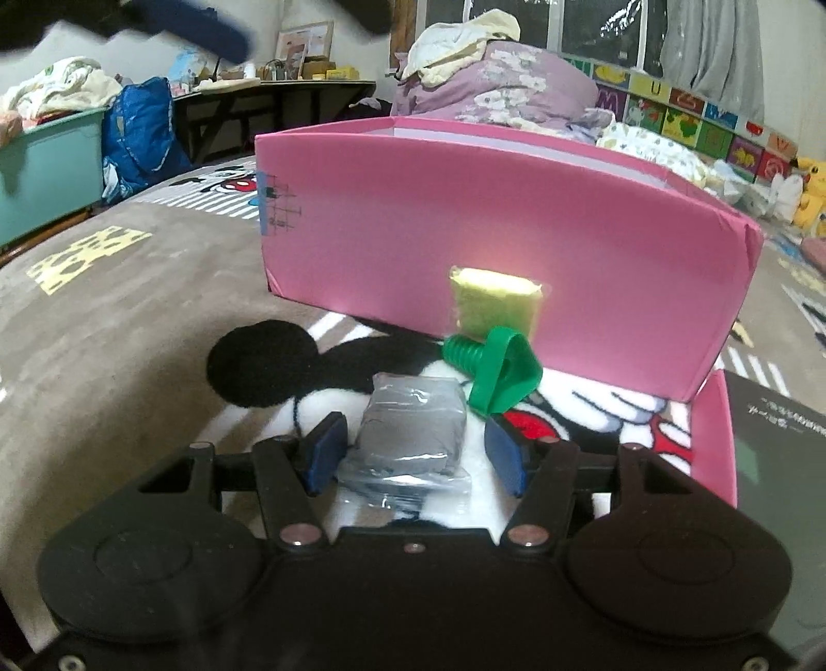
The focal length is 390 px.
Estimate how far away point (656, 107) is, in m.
1.171
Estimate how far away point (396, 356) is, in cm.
20.3
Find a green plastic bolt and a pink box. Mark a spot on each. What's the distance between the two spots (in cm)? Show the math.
Green plastic bolt: at (503, 366), depth ≈ 16.6 cm
Pink box: at (646, 264), depth ≈ 15.1 cm
Difference across the image ≈ 8.2 cm
Depth difference = 16.6 - 15.1 = 1.5 cm
Straight-line distance = sqrt(difference across the image^2 + depth difference^2) = sqrt(8.2^2 + 1.5^2) = 8.3 cm
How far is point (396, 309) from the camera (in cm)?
21.8
